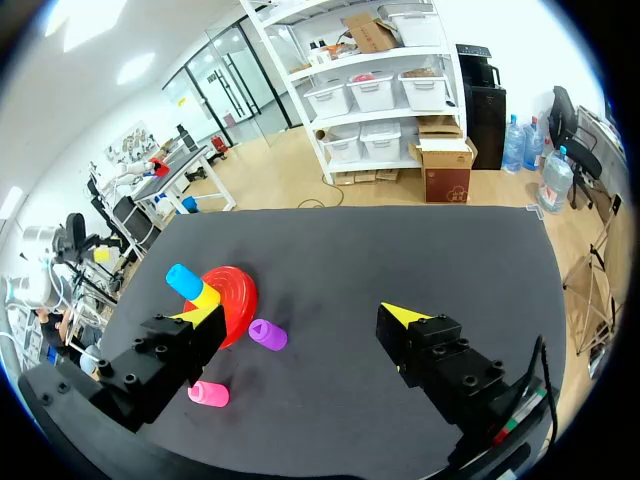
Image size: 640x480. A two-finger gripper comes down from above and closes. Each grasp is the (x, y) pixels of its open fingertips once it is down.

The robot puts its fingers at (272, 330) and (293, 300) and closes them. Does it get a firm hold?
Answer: No

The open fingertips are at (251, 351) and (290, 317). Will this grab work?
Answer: Yes

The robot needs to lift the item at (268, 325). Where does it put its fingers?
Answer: [[261, 352], [279, 320]]

